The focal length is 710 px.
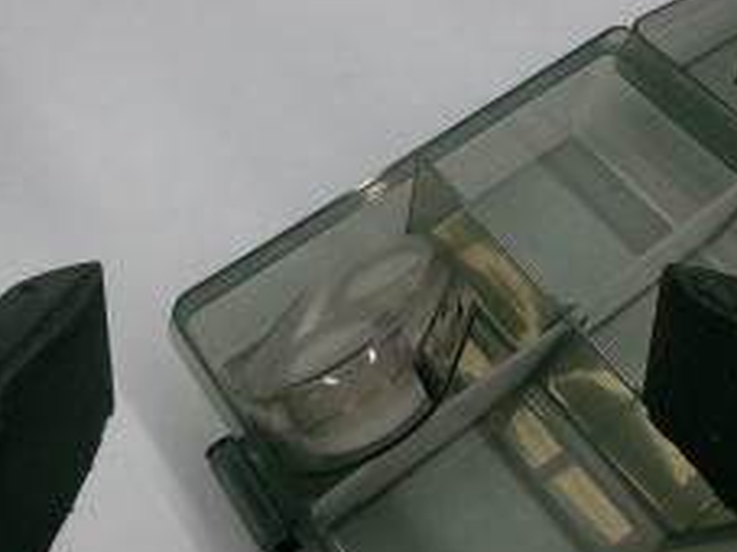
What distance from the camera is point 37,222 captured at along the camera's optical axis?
0.195 m

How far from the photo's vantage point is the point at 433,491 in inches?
6.56

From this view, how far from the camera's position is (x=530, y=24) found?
0.762 ft

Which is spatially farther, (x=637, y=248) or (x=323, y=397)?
(x=637, y=248)

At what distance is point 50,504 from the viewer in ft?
0.251

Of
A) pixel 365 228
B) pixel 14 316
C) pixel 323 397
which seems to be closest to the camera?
pixel 14 316

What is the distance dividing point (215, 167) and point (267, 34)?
0.054m

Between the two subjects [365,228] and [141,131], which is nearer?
[365,228]

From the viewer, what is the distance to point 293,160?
0.677 ft

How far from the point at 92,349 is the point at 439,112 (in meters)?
0.152

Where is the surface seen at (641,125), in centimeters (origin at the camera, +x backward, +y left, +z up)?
(-19.0, -7.1, 4.0)

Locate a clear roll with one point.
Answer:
(358, 342)

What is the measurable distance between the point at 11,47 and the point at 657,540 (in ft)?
0.769

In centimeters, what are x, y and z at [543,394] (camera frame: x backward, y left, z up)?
(-17.5, -4.2, -2.9)

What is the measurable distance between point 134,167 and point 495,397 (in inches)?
4.78

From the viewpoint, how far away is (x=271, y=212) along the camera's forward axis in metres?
0.199

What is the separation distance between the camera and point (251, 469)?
0.134m

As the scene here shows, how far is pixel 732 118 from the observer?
16.5 cm
